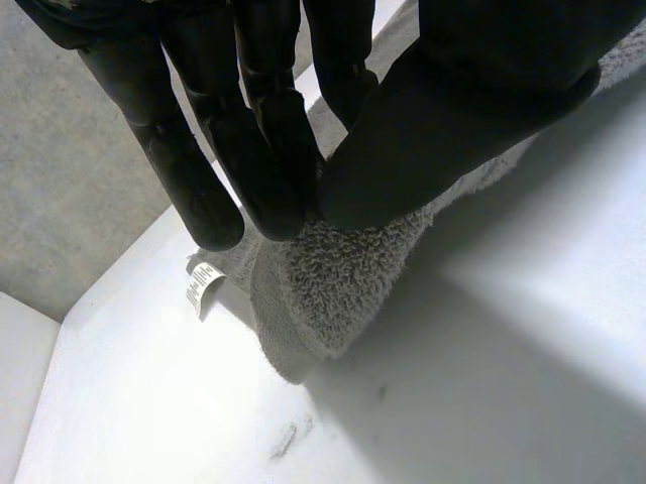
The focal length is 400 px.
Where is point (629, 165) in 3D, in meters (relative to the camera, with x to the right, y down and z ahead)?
(0.129, -0.034, 0.165)

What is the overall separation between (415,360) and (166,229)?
1.661 ft

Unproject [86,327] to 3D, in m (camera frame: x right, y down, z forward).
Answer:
(-0.322, 0.111, 0.532)

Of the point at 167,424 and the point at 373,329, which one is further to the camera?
the point at 167,424

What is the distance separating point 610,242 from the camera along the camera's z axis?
149 millimetres

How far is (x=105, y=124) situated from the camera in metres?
0.602

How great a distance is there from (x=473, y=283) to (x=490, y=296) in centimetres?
1.1

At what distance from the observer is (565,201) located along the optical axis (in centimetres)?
17.3

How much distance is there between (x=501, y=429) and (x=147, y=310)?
0.382 metres

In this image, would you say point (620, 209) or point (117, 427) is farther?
point (117, 427)

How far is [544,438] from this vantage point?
0.121 metres

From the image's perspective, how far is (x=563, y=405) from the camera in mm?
123

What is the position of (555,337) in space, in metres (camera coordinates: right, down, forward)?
(0.081, 0.032, 0.138)

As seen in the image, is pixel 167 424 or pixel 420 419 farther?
pixel 167 424

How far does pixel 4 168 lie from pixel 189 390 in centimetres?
51.7

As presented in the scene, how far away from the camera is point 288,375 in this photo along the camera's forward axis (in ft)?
0.679

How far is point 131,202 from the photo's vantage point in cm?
64.9

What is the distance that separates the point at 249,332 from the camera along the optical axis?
0.264m

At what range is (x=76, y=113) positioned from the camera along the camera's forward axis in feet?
1.907

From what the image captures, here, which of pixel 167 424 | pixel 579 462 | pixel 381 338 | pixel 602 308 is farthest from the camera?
pixel 167 424

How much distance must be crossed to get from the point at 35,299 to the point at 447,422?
70.4 cm

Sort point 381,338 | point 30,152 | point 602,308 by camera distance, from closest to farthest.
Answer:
point 602,308
point 381,338
point 30,152

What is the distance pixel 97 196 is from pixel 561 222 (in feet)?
2.145
